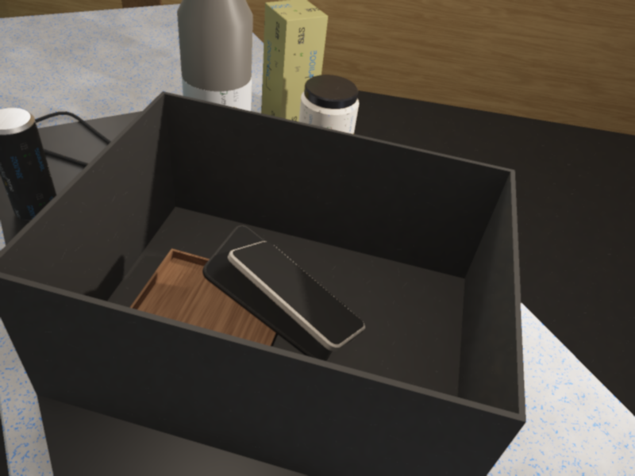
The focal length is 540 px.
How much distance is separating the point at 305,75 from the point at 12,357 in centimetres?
54.8

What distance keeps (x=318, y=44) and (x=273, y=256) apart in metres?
0.39

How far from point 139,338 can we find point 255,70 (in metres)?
0.76

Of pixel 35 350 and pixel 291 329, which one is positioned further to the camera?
pixel 291 329

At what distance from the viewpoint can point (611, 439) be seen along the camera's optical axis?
1.780ft

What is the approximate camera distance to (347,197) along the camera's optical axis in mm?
644

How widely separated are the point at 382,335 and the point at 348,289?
0.07 m

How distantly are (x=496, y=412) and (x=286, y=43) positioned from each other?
59.6cm

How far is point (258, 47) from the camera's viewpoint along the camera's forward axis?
44.26 inches

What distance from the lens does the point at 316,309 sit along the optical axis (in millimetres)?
519

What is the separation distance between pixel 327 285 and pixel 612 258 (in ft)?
6.39

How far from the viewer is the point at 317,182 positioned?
2.100 feet

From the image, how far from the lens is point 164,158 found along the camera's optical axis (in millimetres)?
653

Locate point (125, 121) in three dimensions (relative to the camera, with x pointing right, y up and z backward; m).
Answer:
(-0.309, 0.187, -0.866)

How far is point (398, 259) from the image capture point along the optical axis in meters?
0.69

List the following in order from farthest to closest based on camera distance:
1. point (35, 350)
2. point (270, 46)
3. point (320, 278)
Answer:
point (270, 46)
point (320, 278)
point (35, 350)

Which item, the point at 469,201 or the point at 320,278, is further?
the point at 320,278

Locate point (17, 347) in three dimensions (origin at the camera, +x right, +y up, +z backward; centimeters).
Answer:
(-25.5, -9.3, -45.8)

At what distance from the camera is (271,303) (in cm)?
56.0

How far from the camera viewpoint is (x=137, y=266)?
63.9 centimetres

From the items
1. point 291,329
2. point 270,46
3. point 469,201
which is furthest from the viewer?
point 270,46

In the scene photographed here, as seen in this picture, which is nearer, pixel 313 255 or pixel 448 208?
pixel 448 208

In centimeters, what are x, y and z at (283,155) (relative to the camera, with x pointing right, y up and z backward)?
(-3.9, 9.6, -62.7)
